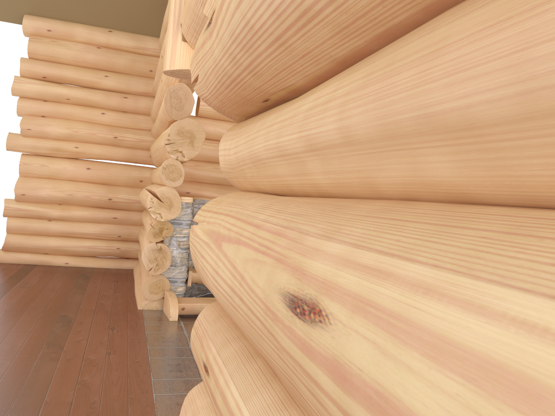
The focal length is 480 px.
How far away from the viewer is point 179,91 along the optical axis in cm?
529

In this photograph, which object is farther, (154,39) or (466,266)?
(154,39)

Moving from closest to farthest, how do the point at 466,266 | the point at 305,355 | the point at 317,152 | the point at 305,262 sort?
the point at 466,266 → the point at 305,355 → the point at 305,262 → the point at 317,152

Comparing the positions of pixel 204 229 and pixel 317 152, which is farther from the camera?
pixel 204 229

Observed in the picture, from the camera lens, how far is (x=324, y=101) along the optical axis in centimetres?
106

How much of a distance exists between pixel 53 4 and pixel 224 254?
28.7 feet

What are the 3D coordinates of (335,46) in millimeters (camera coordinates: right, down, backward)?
(132, -365, -1087)

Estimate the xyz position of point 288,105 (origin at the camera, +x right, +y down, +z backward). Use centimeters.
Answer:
(3, -30, -141)

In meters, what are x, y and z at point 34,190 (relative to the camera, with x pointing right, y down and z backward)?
(-4.29, -0.31, -8.50)

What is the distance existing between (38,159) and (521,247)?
9.38 metres

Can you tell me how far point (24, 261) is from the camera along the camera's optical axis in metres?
8.58

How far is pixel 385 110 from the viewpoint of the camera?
0.78m

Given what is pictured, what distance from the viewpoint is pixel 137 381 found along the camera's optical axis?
3.95 m

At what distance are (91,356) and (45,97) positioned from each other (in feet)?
19.0

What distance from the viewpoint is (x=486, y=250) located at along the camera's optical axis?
0.48 m

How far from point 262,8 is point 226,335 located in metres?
1.01

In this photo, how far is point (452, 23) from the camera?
0.68m

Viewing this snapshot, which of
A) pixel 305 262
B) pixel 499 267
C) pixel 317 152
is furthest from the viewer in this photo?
pixel 317 152

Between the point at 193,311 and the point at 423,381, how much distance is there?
5.82 meters

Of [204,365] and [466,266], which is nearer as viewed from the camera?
[466,266]

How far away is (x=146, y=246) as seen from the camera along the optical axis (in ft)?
20.1

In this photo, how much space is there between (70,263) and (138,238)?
131 centimetres

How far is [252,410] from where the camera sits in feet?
3.69
